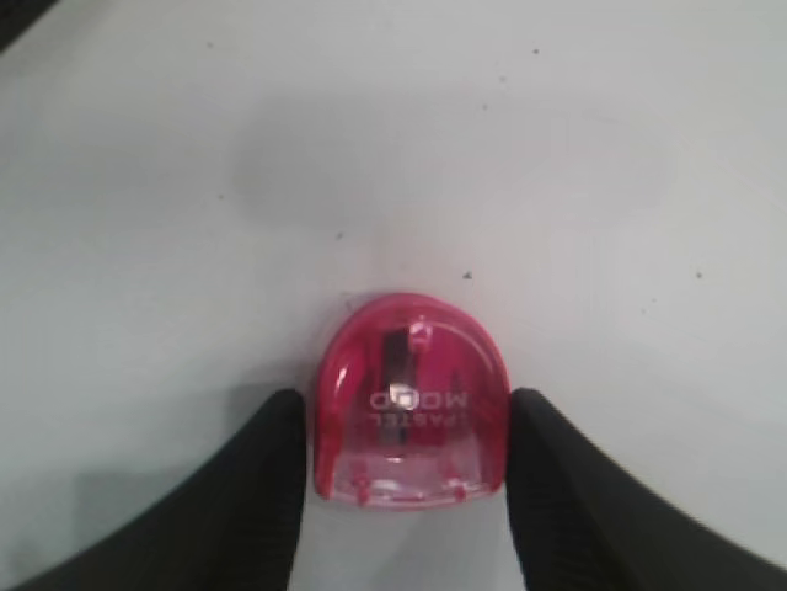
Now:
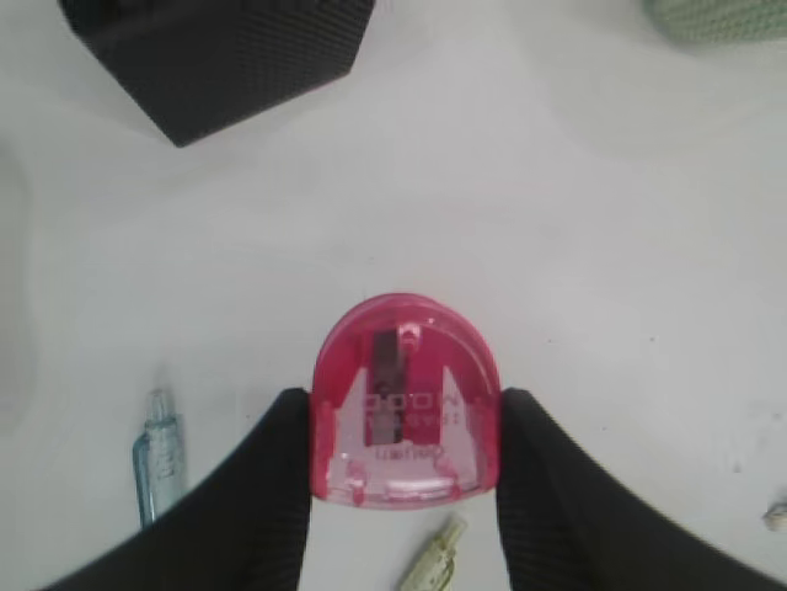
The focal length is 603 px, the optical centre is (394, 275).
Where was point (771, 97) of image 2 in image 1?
out of view
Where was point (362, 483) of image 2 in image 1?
moved
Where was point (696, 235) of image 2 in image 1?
out of view
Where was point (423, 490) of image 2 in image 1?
moved
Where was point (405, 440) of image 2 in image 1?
moved
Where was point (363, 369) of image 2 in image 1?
moved
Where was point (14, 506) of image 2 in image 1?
out of view
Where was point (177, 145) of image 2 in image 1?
out of view
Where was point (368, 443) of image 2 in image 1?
moved
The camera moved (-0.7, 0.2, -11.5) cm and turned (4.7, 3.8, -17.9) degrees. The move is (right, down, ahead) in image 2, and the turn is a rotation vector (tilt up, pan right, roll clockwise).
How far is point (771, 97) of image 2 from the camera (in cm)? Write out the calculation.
Match in image 1: out of view, so can't triangulate
Depth ≈ 26.7 cm
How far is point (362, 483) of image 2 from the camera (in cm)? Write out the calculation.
Match in image 1: it moved, so can't triangulate
Depth ≈ 11.8 cm
